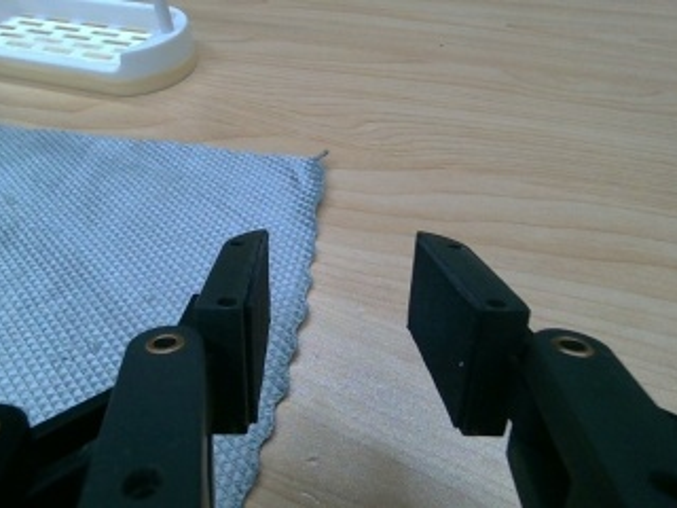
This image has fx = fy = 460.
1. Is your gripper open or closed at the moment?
My gripper is open, with a clear gap between its fingers.
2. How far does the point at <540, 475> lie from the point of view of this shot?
2.6 inches.
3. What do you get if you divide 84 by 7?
84 divided by 7 is 12.
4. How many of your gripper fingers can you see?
Two fingers
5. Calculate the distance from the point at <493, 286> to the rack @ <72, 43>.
12.1 inches.
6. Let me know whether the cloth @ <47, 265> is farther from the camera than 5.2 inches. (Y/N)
Y.
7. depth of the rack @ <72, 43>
10.8 inches.
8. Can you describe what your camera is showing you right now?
I'm looking down at a light wooden surface with a textured blue-grey cloth lying on the left. A white plastic object with a slotted top and a beige base is partly visible in the upper left corner. My two black gripper fingers reach in from the bottom of the view.
